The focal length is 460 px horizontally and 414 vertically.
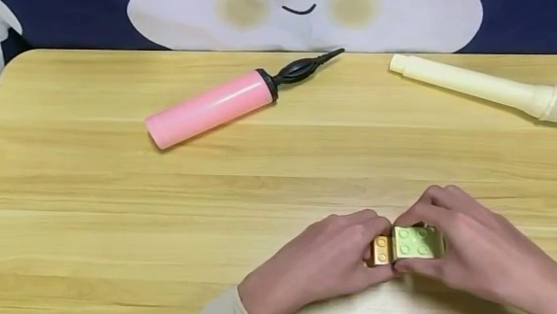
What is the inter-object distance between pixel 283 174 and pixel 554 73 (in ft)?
1.30

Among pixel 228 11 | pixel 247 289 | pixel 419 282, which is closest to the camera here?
pixel 247 289

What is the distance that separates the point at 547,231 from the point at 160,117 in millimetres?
469

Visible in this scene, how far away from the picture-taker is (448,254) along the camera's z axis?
0.37m

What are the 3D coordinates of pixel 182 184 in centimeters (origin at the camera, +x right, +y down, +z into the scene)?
(-11.7, 3.6, 56.5)

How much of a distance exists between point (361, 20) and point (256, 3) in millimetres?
141

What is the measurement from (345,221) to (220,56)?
347mm

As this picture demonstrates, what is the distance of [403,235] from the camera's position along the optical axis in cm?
42.2

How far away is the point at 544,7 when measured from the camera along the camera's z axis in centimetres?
55.0

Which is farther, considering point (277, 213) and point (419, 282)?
point (277, 213)

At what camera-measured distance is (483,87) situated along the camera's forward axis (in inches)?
22.27

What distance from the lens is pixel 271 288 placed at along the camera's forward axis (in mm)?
402

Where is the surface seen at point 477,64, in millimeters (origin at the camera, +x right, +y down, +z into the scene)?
(276, -142, 613)

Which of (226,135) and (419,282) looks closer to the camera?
(419,282)

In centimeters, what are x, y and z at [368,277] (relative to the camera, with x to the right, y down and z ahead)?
(8.3, 12.3, 42.3)

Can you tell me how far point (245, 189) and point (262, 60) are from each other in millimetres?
217

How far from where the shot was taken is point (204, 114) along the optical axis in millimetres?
565

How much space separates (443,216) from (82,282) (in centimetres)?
39.5

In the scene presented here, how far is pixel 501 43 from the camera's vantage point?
1.978 ft

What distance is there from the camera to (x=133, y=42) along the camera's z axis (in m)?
0.66

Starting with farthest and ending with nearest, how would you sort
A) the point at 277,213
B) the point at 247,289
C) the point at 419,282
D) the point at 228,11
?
the point at 228,11 → the point at 277,213 → the point at 419,282 → the point at 247,289

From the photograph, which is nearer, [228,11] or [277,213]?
[277,213]

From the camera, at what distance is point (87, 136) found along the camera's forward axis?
0.59m
